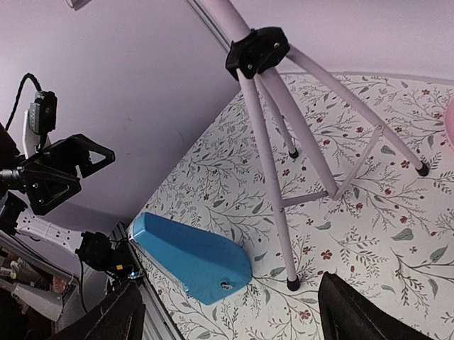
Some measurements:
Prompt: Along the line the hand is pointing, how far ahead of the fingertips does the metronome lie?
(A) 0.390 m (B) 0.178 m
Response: (B) 0.178 m

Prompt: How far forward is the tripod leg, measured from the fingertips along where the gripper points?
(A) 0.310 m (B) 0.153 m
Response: (B) 0.153 m

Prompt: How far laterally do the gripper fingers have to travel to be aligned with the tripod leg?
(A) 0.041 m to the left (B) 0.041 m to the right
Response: (B) 0.041 m to the right

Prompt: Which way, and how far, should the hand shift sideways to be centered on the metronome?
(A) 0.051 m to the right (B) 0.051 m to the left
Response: (B) 0.051 m to the left

